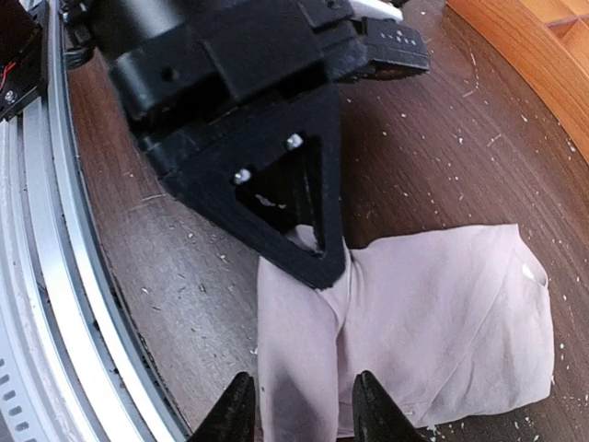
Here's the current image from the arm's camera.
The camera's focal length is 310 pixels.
1. how far do the fingers have to go forward to get to the cloth at pixel 440,312
Give it in centimeters.
4.4 centimetres.
2. How far does the cloth at pixel 440,312 sit to either side of the jaws, in centimeters?
Right by 6.6 centimetres.
